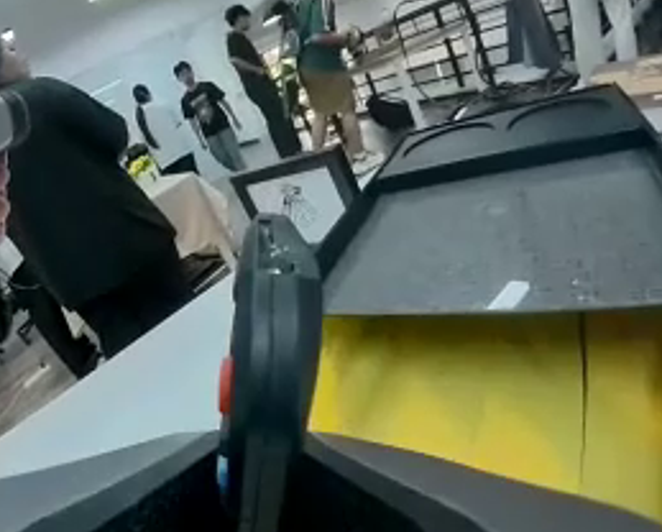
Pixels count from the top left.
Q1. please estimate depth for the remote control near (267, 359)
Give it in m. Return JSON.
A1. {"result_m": 0.069}

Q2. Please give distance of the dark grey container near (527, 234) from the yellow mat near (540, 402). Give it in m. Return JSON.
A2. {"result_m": 0.083}

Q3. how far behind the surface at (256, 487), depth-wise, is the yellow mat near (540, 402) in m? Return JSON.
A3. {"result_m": 0.105}

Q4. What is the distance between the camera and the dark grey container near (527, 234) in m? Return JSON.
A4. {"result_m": 0.196}

